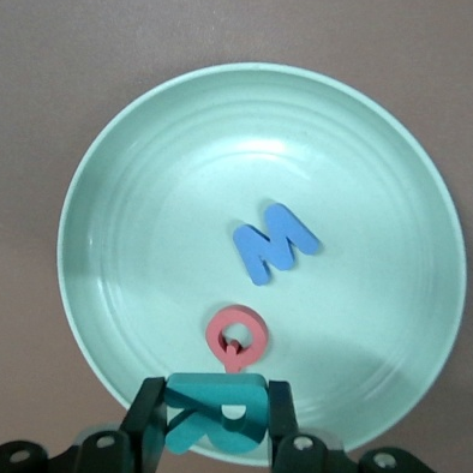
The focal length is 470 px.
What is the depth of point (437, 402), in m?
0.243
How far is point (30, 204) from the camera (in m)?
0.268
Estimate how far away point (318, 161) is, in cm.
22.5
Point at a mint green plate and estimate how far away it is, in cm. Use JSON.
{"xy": [226, 142], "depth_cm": 23.2}
